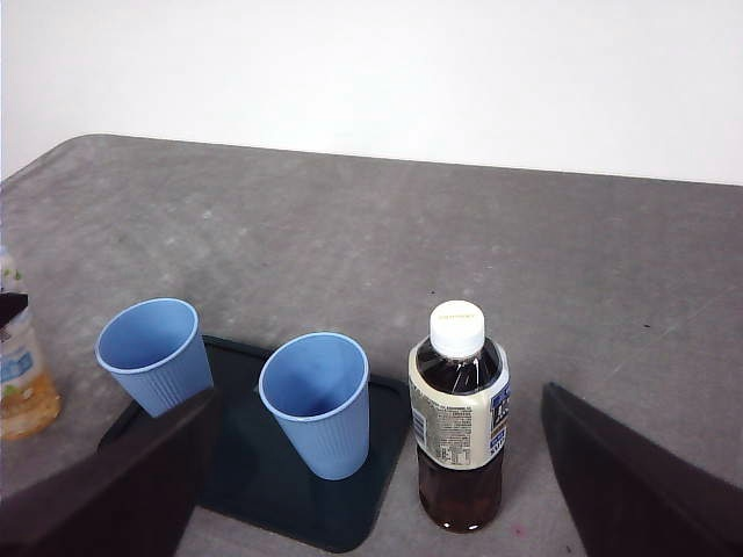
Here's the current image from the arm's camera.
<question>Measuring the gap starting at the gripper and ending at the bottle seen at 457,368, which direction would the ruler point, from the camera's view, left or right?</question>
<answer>right</answer>
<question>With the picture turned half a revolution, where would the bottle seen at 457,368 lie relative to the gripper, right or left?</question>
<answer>left</answer>
